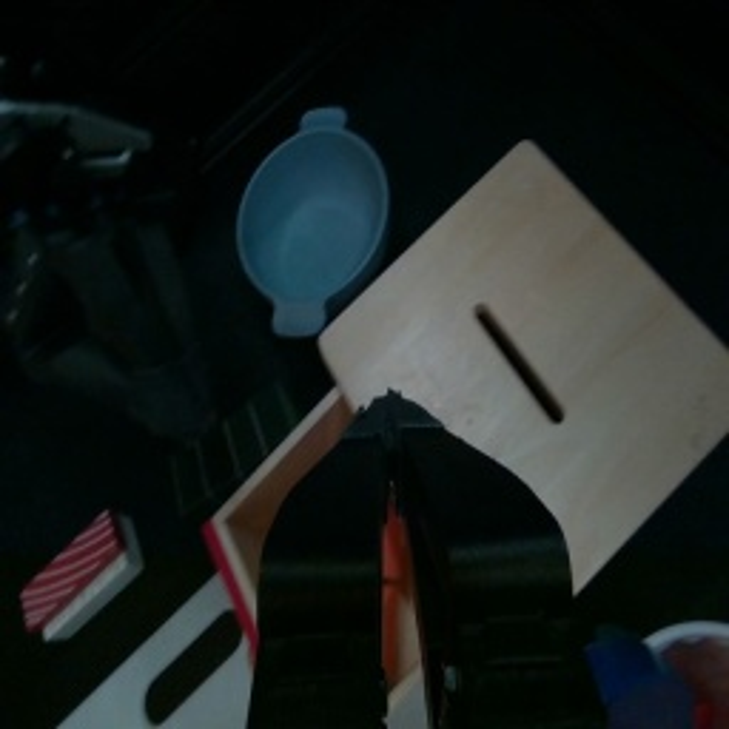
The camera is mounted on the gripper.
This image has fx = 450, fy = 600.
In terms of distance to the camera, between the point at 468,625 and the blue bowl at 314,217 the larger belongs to the blue bowl at 314,217.
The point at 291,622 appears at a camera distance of 7.1 centimetres.
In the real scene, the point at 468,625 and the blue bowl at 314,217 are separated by 34.4 centimetres, point to point.
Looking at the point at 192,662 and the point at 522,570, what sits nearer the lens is the point at 522,570.
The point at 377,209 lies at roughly 34.9 centimetres from the camera.
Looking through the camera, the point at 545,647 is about 6.9 centimetres away.
